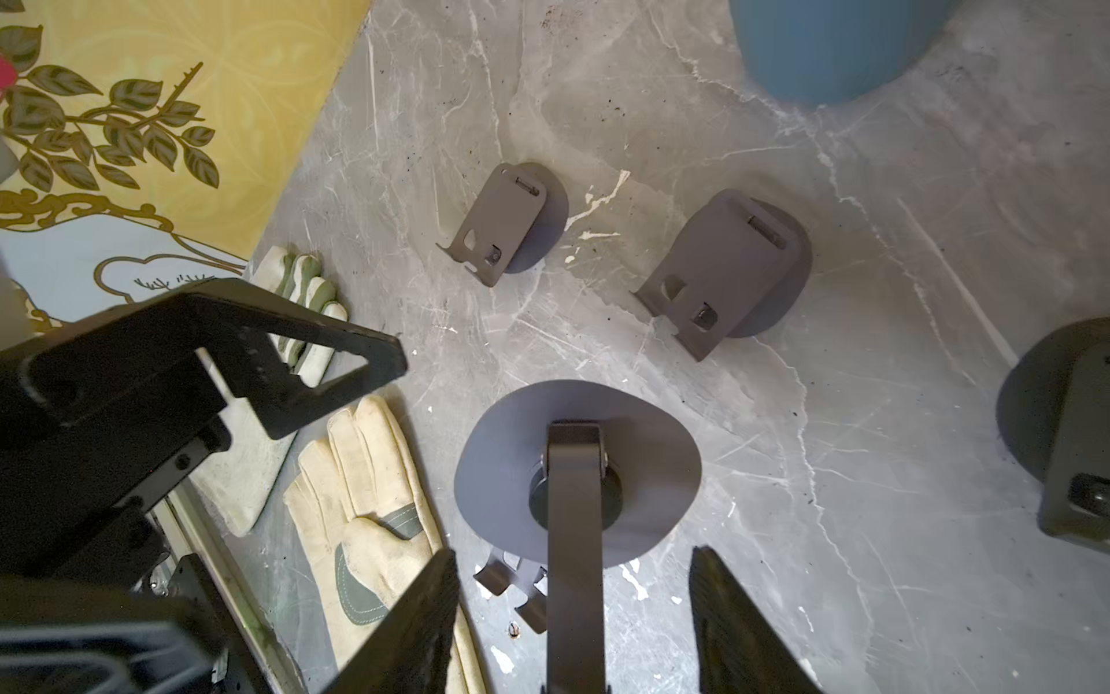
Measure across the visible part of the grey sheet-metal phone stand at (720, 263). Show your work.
Actual size: about 7.7 cm
Edge pixels: (683, 227), (777, 320)
Apparent size = sqrt((777 - 683)^2 + (320 - 227)^2) = 132 px
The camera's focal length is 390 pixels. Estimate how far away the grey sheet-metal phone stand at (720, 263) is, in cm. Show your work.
Distance from the camera = focal length * actual size / apparent size = 390 * 7.7 / 132 = 22.8 cm
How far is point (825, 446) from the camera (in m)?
0.217
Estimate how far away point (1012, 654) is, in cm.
17.9
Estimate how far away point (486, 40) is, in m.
0.356
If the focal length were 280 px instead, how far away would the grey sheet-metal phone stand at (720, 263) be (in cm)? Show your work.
Distance from the camera = focal length * actual size / apparent size = 280 * 7.7 / 132 = 16.3 cm
